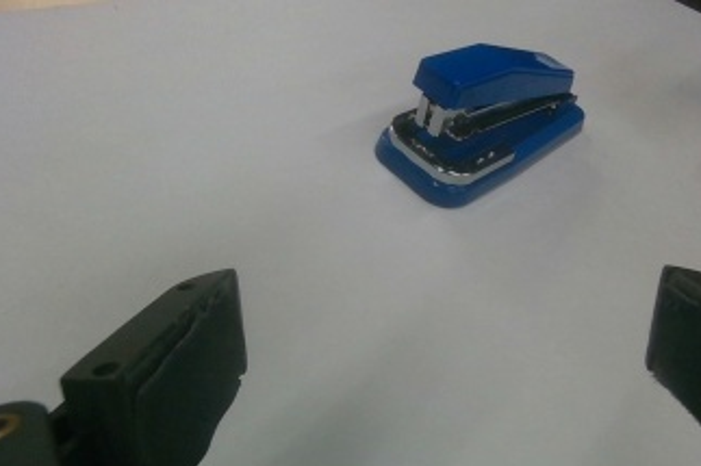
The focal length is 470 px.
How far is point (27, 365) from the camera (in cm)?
14.4
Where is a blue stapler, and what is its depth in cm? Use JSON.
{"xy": [495, 113], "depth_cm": 23.6}
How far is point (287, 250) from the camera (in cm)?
19.1
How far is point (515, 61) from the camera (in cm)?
22.3
